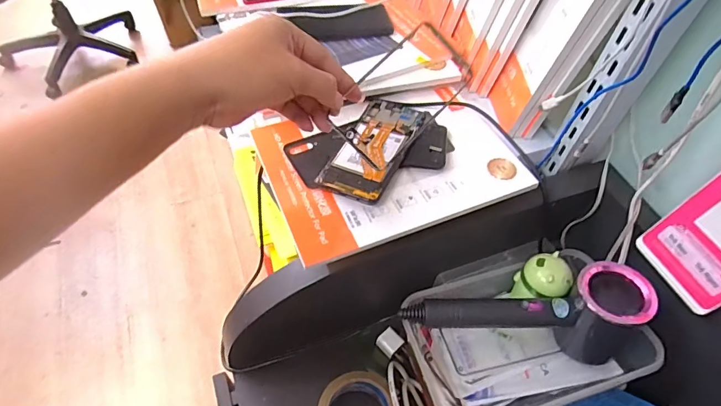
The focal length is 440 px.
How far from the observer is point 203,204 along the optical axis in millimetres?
1675

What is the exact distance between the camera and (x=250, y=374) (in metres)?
0.553

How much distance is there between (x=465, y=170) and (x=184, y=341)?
1207 millimetres

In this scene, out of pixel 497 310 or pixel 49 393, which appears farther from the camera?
pixel 49 393

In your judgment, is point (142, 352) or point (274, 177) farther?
point (142, 352)

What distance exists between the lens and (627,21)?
412 mm

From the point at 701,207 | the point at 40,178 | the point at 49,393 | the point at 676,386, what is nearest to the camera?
the point at 40,178

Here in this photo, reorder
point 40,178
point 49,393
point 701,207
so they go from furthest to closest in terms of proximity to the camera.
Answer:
point 49,393 > point 701,207 > point 40,178

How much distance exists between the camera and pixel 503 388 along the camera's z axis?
0.494 m

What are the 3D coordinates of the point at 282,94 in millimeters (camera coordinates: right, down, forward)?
(-60, -84, 339)

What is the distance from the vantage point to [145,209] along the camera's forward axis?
163.1 centimetres

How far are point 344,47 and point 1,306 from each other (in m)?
1.455

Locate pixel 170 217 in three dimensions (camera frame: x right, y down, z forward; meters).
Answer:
(-0.704, 0.052, 1.628)

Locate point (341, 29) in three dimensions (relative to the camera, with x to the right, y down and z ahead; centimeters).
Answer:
(-2.6, -24.2, 61.5)

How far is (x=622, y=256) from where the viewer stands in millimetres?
514

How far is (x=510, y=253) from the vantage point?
1.823 ft

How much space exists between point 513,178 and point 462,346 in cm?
20.4

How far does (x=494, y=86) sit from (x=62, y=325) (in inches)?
56.84

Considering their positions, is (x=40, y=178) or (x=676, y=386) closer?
(x=40, y=178)

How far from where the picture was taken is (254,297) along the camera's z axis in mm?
482

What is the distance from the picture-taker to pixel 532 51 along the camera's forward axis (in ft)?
1.680

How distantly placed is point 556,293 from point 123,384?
4.248ft

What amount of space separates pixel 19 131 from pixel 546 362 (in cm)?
54.0
